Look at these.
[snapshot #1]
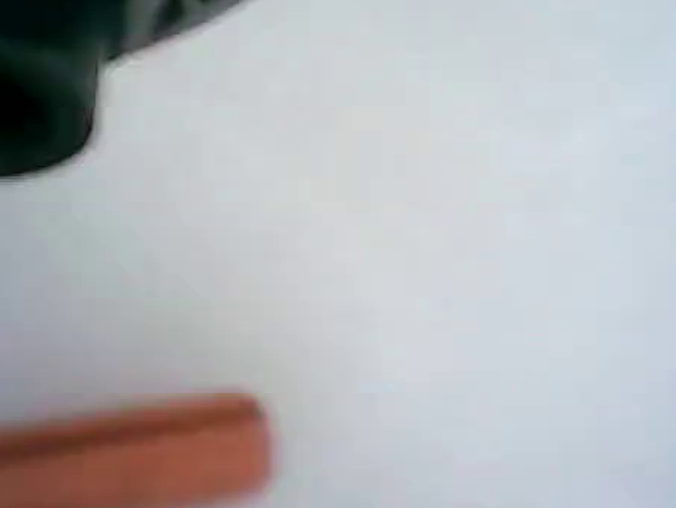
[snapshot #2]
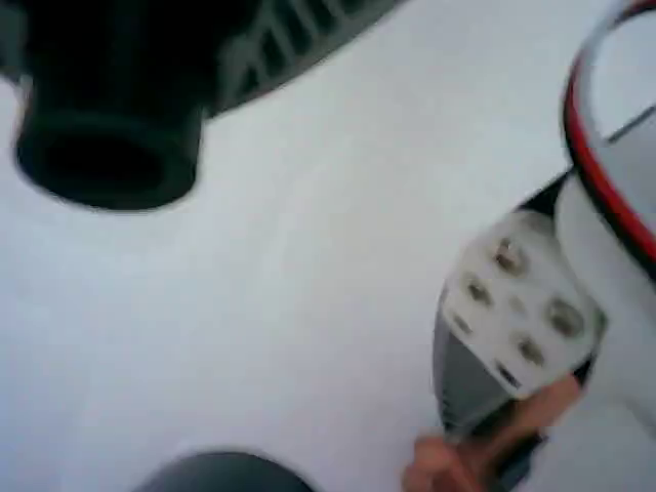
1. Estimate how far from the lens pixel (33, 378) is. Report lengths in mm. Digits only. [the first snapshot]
190
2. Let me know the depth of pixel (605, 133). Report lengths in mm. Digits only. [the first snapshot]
171
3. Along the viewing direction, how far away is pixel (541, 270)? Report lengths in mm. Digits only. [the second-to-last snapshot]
184
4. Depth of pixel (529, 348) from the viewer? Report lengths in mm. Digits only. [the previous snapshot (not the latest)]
192
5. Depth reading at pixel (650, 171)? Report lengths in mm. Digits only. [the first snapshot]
175
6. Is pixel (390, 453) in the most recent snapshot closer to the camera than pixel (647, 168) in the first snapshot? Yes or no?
no
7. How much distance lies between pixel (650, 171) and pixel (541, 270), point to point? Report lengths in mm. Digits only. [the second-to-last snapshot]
35
